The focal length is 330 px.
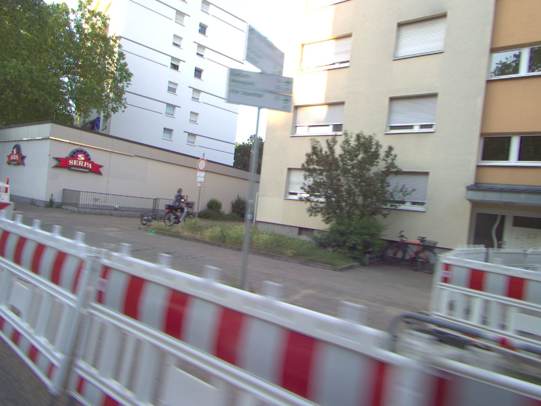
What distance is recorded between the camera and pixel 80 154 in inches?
739

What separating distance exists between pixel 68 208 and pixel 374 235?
1617cm

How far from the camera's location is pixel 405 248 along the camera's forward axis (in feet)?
35.4

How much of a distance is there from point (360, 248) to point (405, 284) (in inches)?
79.5

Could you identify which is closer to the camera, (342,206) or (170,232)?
(342,206)

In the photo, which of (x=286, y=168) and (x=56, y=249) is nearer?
(x=56, y=249)

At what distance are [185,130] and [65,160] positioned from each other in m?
25.2

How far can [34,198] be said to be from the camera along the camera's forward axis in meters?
18.3

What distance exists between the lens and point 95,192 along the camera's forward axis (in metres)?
19.7

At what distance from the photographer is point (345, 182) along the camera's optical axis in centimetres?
1220

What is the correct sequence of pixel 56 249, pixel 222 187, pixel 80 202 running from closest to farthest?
1. pixel 56 249
2. pixel 80 202
3. pixel 222 187

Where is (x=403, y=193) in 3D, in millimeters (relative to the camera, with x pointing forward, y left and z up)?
(12222, -4841, 347)

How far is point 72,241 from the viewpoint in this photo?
9.00 m

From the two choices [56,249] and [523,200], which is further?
[523,200]

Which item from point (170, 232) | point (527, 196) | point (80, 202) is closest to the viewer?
point (527, 196)

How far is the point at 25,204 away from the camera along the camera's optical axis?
18.7 metres

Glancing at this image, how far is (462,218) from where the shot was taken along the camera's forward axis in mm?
11350

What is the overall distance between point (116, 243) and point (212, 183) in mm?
18300

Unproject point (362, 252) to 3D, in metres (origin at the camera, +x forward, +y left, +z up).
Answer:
(10.62, -2.94, -1.53)

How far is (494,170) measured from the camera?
11.2 metres

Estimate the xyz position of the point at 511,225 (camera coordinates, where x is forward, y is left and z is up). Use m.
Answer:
(11.14, -8.00, -0.72)

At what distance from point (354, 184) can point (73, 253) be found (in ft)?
31.2

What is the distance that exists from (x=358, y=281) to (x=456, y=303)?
2224mm
